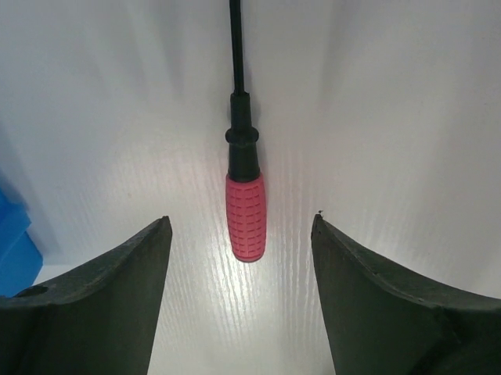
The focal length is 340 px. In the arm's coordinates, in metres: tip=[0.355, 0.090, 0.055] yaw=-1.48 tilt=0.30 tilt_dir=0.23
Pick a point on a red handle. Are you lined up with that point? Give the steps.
Red handle: pixel (245, 193)
Going straight down, the gripper lands at: (243, 193)
Error right in the image ≈ 0.001 m
Error up in the image ≈ 0.000 m
Image right, in the arm's axes = (cos(yaw), sin(yaw)) = (cos(-1.48), sin(-1.48)) = (0.091, -0.996)
Image up, in the arm's axes = (-sin(yaw), cos(yaw)) = (0.996, 0.091)
Move = error right × image right + error up × image up = 0.001 × (0.091, -0.996) + 0.000 × (0.996, 0.091) = (0.000, -0.001) m
Goal = tip + move = (0.355, 0.090) + (0.000, -0.001) = (0.355, 0.089) m
Distance to move = √(0.000² + (-0.001)²) = 0.001 m
Lined up (within 0.02 m)? 0.001 < 0.02, so yes
